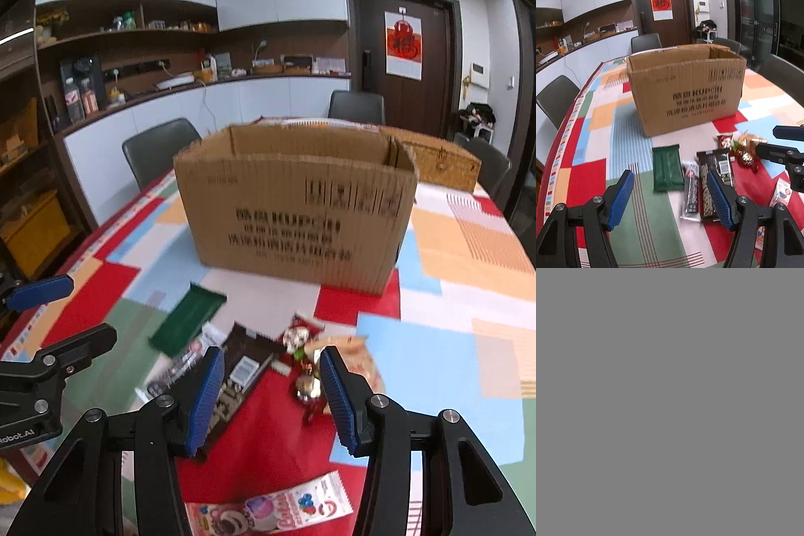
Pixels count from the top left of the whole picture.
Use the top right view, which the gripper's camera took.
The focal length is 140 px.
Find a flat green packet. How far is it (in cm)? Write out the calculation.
Position in the image: (667, 170)
Edges: (653, 170), (681, 167)
Span in the image = sqrt((681 - 653)^2 + (170 - 167)^2) = 28 px
True span ≈ 5.0 cm
Distance from the camera = focal length * true span / span in the image = 140 * 5.0 / 28 = 25.0 cm
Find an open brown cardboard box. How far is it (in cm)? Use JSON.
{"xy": [685, 93], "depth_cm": 24.7}
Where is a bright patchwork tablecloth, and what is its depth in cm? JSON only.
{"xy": [599, 122], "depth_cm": 37.0}
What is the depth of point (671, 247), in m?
0.153
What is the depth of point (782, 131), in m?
0.142
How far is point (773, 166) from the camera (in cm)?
21.7
